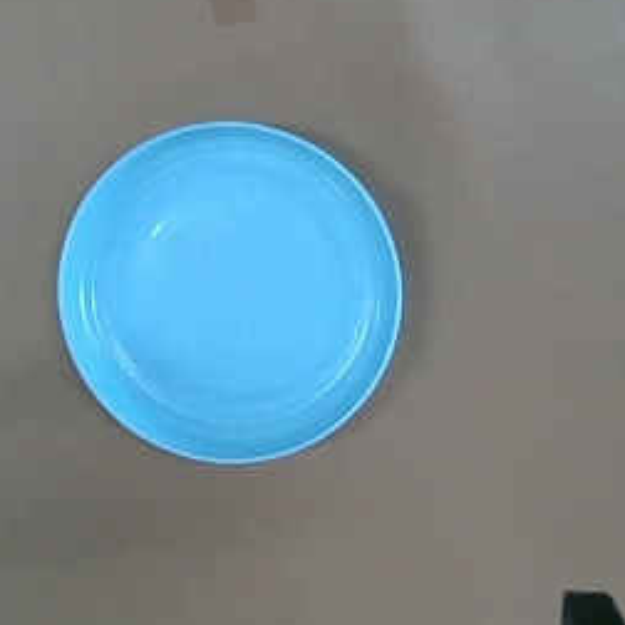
For the blue plate, the width is 198 mm.
